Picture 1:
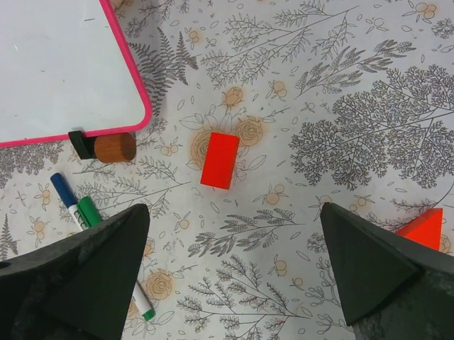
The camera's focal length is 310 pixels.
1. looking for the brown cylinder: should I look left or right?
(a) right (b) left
(b)
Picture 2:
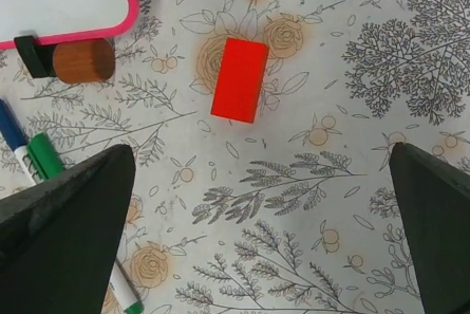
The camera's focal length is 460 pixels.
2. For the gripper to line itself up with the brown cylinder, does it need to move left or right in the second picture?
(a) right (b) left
(b)
